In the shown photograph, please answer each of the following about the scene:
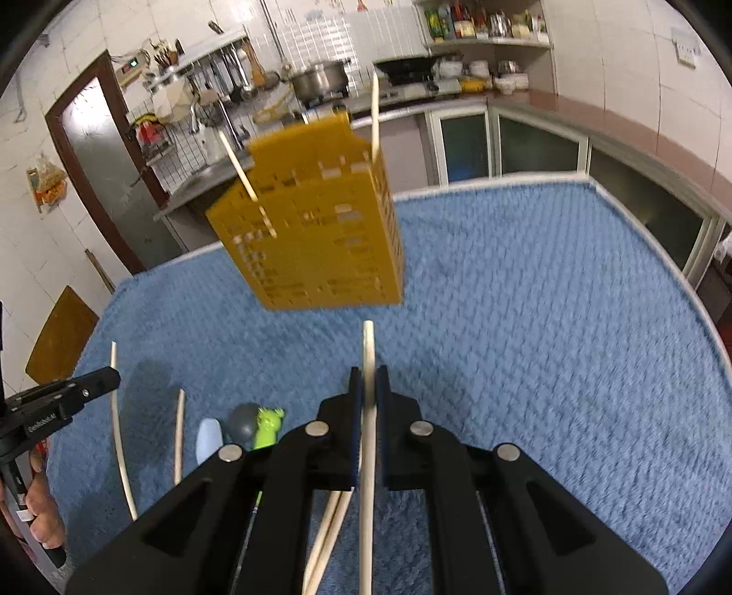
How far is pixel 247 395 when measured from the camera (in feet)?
0.763

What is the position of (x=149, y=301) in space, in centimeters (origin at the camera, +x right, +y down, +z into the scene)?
(-40.2, 0.1, 41.0)

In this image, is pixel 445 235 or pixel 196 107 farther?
pixel 196 107

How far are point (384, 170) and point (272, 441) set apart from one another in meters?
0.241

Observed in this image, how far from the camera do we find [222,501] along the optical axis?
0.044 metres

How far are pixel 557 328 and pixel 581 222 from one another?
0.184 metres

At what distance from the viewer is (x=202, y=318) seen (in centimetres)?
32.8

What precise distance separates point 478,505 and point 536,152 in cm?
121.7

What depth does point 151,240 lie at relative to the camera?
4.882ft

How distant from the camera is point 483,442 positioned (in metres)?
0.161

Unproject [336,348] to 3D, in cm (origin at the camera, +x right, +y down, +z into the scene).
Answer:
(-2.6, 4.2, 24.5)

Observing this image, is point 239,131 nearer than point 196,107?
No

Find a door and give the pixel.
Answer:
[92, 151]

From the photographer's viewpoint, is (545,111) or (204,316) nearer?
(204,316)

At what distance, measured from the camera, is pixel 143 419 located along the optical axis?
23.5 cm

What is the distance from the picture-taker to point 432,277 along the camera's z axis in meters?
0.275

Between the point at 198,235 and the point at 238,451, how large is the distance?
1362 millimetres

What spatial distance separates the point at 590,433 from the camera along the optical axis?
13.5 cm
